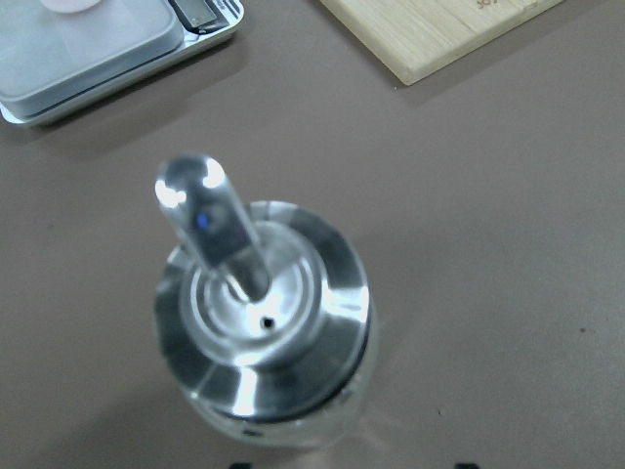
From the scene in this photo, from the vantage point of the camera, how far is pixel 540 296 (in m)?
0.27

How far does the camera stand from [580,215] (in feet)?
0.95

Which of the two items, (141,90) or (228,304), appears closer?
(228,304)

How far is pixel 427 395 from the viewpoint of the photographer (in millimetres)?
248

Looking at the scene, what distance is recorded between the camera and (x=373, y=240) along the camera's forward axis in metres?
0.29

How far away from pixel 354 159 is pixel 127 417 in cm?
21.7

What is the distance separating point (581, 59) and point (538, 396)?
260 millimetres

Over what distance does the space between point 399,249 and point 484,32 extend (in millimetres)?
192

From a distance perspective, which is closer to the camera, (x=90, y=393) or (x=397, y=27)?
(x=90, y=393)

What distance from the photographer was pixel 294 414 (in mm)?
106

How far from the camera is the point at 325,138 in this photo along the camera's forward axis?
0.33 m

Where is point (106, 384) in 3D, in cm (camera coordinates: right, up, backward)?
(-12.1, -8.9, -26.4)

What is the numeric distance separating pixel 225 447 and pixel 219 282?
0.571 ft

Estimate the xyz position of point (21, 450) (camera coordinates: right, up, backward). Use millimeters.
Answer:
(-163, -122, -251)

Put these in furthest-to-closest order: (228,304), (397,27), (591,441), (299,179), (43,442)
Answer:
(397,27) > (299,179) > (43,442) > (591,441) > (228,304)

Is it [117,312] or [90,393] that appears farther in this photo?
[117,312]

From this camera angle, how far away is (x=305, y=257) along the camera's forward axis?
112 mm

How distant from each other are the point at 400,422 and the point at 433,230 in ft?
0.39

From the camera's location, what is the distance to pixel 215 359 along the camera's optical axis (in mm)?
107

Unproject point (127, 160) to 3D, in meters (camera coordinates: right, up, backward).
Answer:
(-0.139, 0.054, -0.338)

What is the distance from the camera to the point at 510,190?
301 mm

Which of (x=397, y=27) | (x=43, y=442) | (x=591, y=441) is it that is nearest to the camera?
(x=591, y=441)

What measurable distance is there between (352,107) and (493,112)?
0.10m
